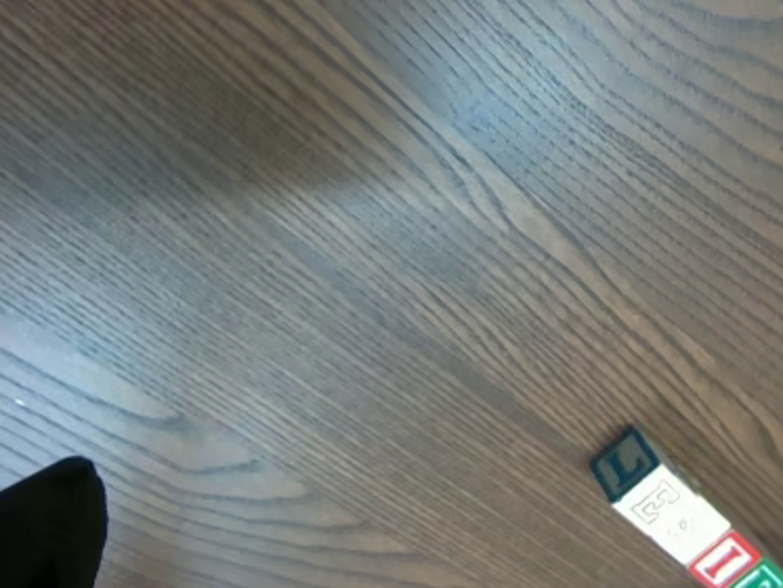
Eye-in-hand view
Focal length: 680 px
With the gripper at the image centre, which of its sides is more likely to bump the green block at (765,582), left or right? Right.
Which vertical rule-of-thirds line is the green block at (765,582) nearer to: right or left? Right.
